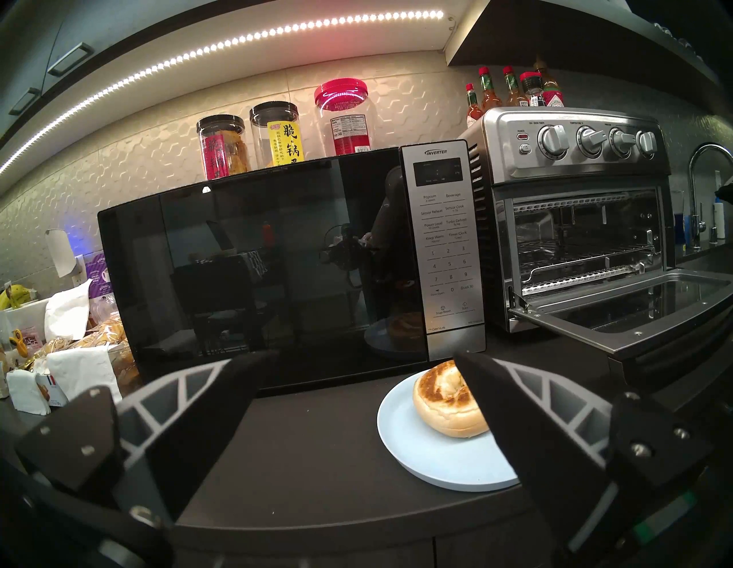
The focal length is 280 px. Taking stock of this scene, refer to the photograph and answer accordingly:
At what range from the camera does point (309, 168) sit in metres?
0.33

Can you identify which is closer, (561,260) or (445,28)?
(561,260)

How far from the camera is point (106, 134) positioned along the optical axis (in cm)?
65.0

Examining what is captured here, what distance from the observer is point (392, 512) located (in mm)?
192

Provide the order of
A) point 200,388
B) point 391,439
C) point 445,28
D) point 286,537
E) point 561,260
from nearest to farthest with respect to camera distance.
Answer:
point 200,388 < point 286,537 < point 391,439 < point 561,260 < point 445,28

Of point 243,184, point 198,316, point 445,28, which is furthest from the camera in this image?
point 445,28

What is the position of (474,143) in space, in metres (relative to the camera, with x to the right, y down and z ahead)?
(0.163, -0.206, 0.394)

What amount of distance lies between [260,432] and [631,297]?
60.4 cm

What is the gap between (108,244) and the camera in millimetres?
333

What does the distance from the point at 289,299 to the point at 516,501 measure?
0.32 m

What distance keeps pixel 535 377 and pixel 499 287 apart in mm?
358

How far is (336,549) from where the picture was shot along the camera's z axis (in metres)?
0.19

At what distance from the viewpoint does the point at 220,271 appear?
0.35 meters

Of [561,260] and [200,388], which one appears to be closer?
[200,388]

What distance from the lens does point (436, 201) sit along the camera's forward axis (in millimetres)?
348

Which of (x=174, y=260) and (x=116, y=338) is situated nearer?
(x=174, y=260)

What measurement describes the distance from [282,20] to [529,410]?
2.350ft

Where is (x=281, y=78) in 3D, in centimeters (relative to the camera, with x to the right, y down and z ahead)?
(-21.6, -53.0, 65.8)

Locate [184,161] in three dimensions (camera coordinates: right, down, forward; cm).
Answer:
(-48.6, -32.5, 68.4)

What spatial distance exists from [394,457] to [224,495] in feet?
0.53

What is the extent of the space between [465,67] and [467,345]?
2.416 feet

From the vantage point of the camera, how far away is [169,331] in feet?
1.18

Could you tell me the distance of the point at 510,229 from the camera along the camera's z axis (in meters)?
0.38
